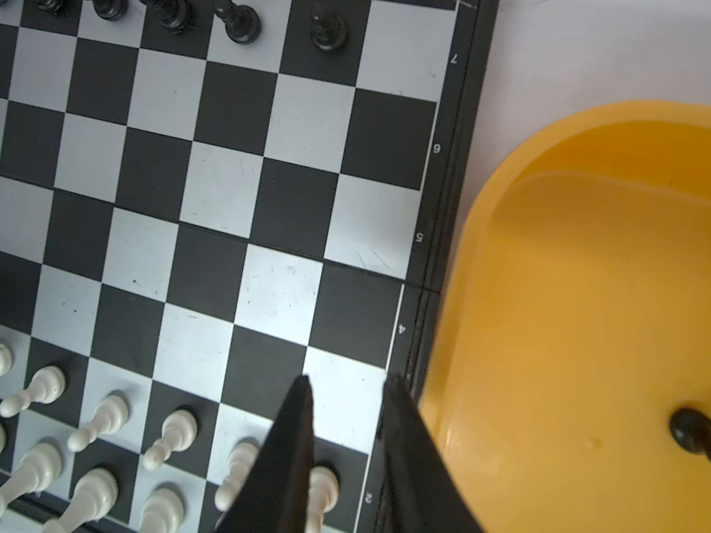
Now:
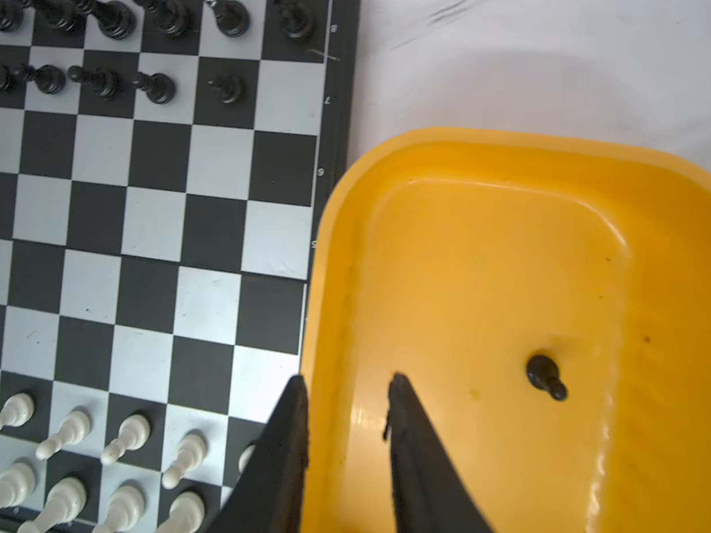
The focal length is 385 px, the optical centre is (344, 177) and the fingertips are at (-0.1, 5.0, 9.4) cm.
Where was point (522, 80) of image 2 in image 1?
[706, 57]
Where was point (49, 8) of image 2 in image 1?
out of view
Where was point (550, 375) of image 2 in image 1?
[710, 438]
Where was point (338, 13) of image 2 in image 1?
out of view
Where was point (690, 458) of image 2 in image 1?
out of view
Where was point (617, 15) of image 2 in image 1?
out of view
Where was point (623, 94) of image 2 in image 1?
out of view
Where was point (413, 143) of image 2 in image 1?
[619, 120]
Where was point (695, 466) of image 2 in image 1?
out of view
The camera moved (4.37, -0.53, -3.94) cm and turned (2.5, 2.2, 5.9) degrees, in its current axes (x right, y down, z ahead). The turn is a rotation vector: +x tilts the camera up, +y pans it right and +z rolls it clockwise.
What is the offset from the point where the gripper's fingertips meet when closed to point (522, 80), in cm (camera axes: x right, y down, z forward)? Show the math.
Same point in image 1: (706, 57)
Lens distortion: small
Without the rotation = (706, 57) rotated by (-2.5, -2.2, -5.9) degrees = (662, 45)
Parallax in x = 662 − 522 = 140 px
Pixels from centre = 662 − 344 = 318 px
Depth = (focal length × move right − pixels from centre × move ahead) / parallax = (385 × 4.37 − 318 × (-3.94)) / 140 = (1682.45 − (-1252.92)) / 140 = 2935.37 / 140 = 21.0 cm
Right of the camera ≈ 9.7 cm
Down from the camera ≈ -5.0 cm
Offset = (right, down, depth) − fingertips = (9.7, -5.0, 21.0) − (-0.1, 5.0, 9.4) = (9.8, -10.0, 11.6) cm
Between the fingers? no
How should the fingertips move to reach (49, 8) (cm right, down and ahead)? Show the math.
Same point in image 1: out of view, so can't triangulate
Depth ≈ 21.1 cm
Right of the camera ≈ -16.2 cm
Down from the camera ≈ -8.7 cm
Offset = (right, down, depth) − fingertips = (-16.2, -8.7, 21.1) − (-0.1, 5.0, 9.4) = (-16.1, -13.7, 11.7) cm
Between the fingers? no
